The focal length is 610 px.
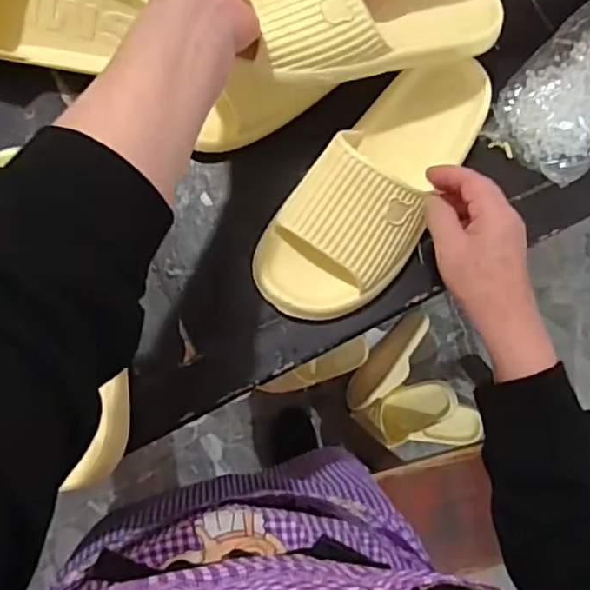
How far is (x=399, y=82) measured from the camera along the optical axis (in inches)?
20.22

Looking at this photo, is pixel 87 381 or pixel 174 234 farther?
pixel 174 234

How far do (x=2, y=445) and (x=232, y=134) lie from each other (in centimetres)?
33.5

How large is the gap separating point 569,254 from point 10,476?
4.843 feet

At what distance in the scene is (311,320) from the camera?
0.51 m

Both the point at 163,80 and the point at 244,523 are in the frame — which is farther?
the point at 244,523

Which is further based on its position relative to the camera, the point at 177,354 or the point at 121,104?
the point at 177,354

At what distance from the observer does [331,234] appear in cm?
47.4

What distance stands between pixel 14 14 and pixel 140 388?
0.31 metres

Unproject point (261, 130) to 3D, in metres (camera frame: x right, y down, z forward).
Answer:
(-0.027, -0.141, 0.516)

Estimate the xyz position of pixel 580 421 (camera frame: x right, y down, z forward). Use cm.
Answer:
(19.2, 8.4, 40.4)

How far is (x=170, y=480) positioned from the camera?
4.573ft

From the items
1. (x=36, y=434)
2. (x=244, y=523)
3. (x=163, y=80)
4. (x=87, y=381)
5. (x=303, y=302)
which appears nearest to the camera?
(x=36, y=434)

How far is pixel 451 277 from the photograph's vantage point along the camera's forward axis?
0.41 meters

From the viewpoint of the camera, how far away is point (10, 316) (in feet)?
0.78

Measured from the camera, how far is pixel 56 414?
0.27 meters

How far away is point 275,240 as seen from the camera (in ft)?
1.65

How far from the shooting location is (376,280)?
49.3cm

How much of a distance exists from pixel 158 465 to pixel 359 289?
3.383 feet

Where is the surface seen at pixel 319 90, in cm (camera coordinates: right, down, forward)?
(2.2, -17.5, 50.9)

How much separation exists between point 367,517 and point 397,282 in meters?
0.22

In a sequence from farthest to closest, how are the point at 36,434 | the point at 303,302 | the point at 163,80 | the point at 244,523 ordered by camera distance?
the point at 303,302 > the point at 244,523 > the point at 163,80 > the point at 36,434

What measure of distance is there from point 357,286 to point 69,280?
0.907 feet
